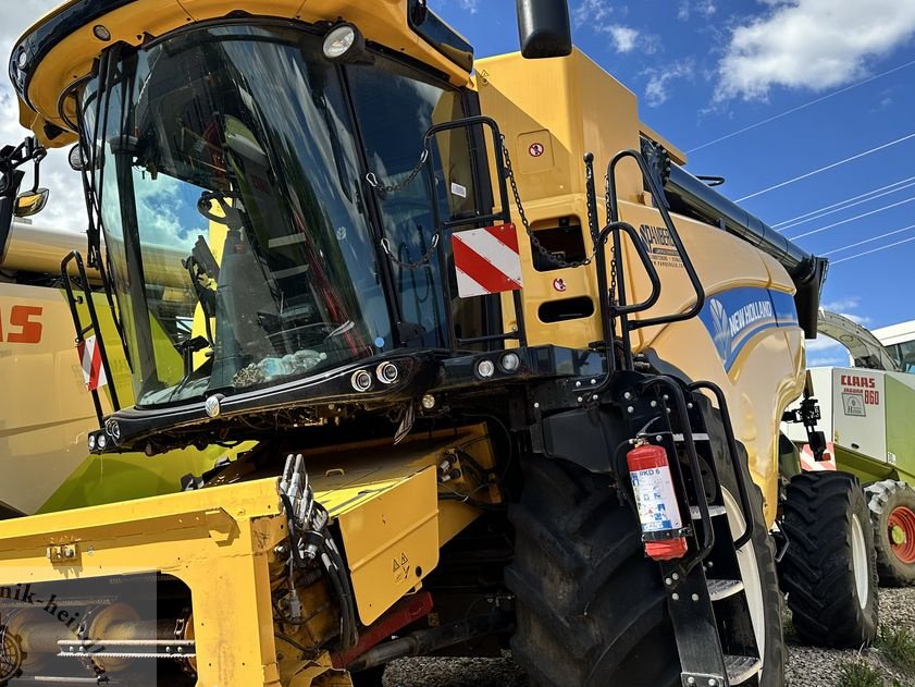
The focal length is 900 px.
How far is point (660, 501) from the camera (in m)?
2.869
